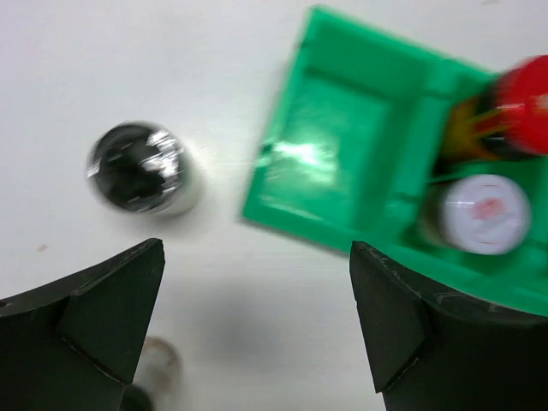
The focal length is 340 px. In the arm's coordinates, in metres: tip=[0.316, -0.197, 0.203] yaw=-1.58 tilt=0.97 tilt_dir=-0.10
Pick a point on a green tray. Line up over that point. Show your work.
Green tray: pixel (351, 145)
Going straight down, the gripper lands at: (240, 240)
Gap right in the picture ≈ 0.111 m
Gap up in the picture ≈ 0.097 m
Picture right, in the arm's axes = (cos(yaw), sin(yaw)) = (cos(-1.58), sin(-1.58)) = (-0.009, -1.000)
Picture up, in the arm's axes = (-sin(yaw), cos(yaw)) = (1.000, -0.009)
Move = gap right * picture right + gap up * picture up = 0.111 * (-0.009, -1.000) + 0.097 * (1.000, -0.009) = (0.096, -0.112) m
Goal = tip + move = (0.316, -0.197) + (0.096, -0.112) = (0.412, -0.309) m
Length of the move = sqrt(0.096^2 + (-0.112)^2) = 0.148 m
Lined up before moving (within 0.02 m)? 0.148 >= 0.02, so no
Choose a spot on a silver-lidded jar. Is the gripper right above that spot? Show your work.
Silver-lidded jar: pixel (141, 170)
Going straight down, the gripper lands at: (240, 240)
Gap right in the picture ≈ -0.069 m
Gap up in the picture ≈ 0.047 m
Picture right, in the arm's axes = (cos(yaw), sin(yaw)) = (cos(-1.58), sin(-1.58)) = (-0.009, -1.000)
Picture up, in the arm's axes = (-sin(yaw), cos(yaw)) = (1.000, -0.009)
Move = gap right * picture right + gap up * picture up = -0.069 * (-0.009, -1.000) + 0.047 * (1.000, -0.009) = (0.048, 0.069) m
Goal = tip + move = (0.316, -0.197) + (0.048, 0.069) = (0.364, -0.128) m
Length of the move = sqrt(0.048^2 + 0.069^2) = 0.084 m
Lined up (within 0.02 m)? 0.084 >= 0.02, so no
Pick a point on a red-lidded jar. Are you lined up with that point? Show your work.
Red-lidded jar: pixel (499, 124)
Going straight down, the gripper lands at: (240, 240)
Gap right in the picture ≈ 0.164 m
Gap up in the picture ≈ 0.078 m
Picture right, in the arm's axes = (cos(yaw), sin(yaw)) = (cos(-1.58), sin(-1.58)) = (-0.009, -1.000)
Picture up, in the arm's axes = (-sin(yaw), cos(yaw)) = (1.000, -0.009)
Move = gap right * picture right + gap up * picture up = 0.164 * (-0.009, -1.000) + 0.078 * (1.000, -0.009) = (0.077, -0.165) m
Goal = tip + move = (0.316, -0.197) + (0.077, -0.165) = (0.393, -0.362) m
Length of the move = sqrt(0.077^2 + (-0.165)^2) = 0.182 m
Lined up (within 0.02 m)? 0.182 >= 0.02, so no
